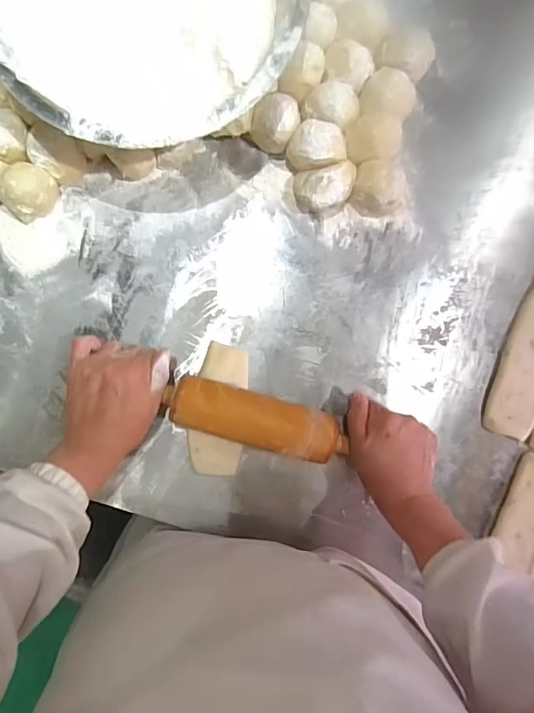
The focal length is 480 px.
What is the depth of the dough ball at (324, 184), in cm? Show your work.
Edge pixels: (292, 187), (353, 187)
Physical span ≈ 6.3 cm
Span in the image = 353 - 292 = 61 px
Depth = focal length · physical span / span in the image = 480 · 6.3 / 61 = 49.6 cm
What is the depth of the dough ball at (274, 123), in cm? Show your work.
Edge pixels: (289, 95), (259, 148)
Physical span ≈ 6.3 cm
Span in the image = √((289 - 259)² + (148 - 95)²) = 61 px
Depth = focal length · physical span / span in the image = 480 · 6.3 / 61 = 49.6 cm
